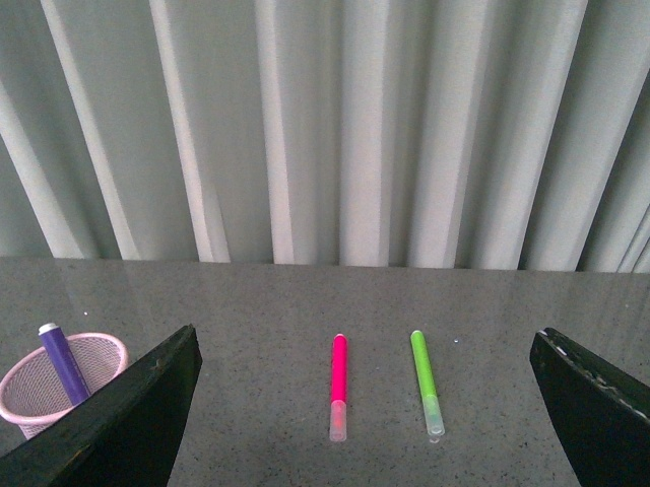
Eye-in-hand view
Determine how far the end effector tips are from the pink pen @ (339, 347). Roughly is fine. around 37 cm
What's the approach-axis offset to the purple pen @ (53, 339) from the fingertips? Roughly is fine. around 18 cm
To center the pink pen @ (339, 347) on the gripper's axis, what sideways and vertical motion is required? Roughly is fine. 1 cm right, then 26 cm down
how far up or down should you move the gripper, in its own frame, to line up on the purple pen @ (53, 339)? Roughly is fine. 17 cm down
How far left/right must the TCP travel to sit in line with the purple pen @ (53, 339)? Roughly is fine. 24 cm left
